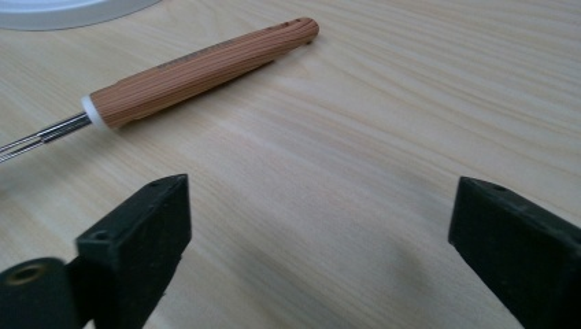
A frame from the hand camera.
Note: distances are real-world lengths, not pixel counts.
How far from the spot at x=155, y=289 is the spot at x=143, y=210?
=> approx 19 millimetres
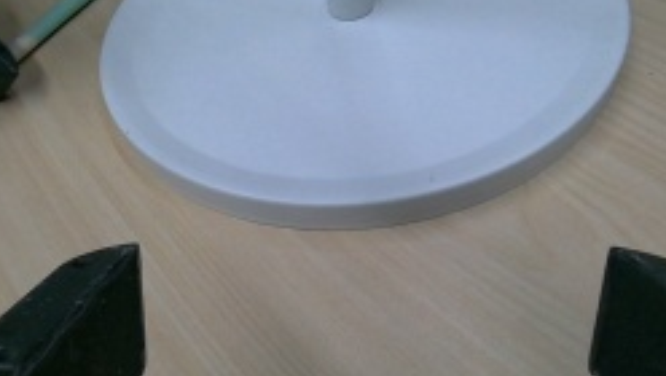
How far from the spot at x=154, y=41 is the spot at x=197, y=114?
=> approx 52 millimetres
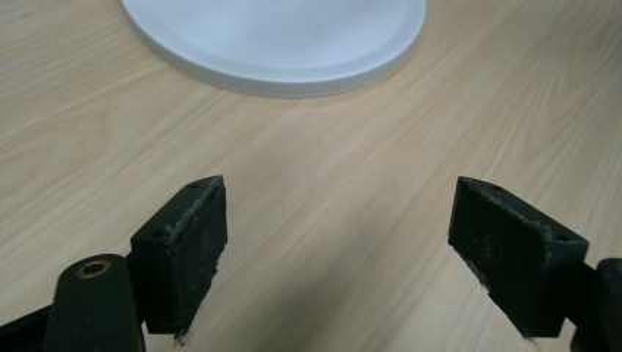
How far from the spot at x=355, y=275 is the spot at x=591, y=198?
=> approx 146 millimetres
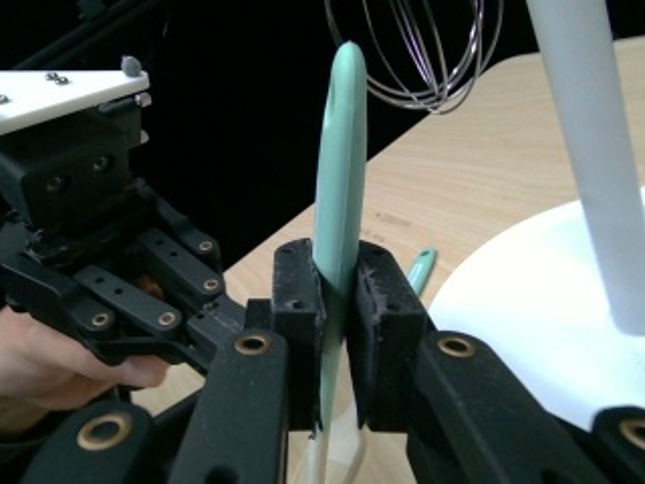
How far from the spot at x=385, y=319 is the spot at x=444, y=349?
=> approx 10 millimetres
